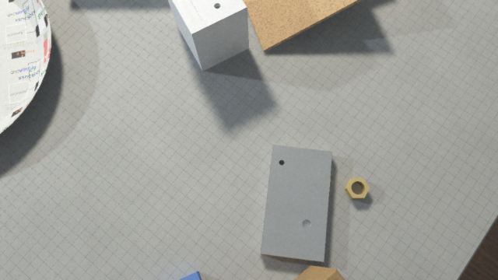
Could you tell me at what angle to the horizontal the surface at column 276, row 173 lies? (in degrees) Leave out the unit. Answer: 0
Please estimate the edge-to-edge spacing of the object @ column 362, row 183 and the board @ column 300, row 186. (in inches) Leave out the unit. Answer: 0.6
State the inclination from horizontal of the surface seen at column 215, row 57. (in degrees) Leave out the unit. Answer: 90
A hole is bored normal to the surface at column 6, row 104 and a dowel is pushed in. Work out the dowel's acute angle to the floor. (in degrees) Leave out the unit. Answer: 90
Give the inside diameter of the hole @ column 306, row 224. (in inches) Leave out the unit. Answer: 0.3
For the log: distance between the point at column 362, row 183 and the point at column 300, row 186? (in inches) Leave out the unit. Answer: 2.4
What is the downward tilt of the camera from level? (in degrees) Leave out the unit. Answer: 74
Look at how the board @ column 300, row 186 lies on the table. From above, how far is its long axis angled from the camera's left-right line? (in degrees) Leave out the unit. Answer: 83
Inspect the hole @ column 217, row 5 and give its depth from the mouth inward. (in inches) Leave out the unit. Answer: 0.2
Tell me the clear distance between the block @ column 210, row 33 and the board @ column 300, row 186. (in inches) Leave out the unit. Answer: 4.3
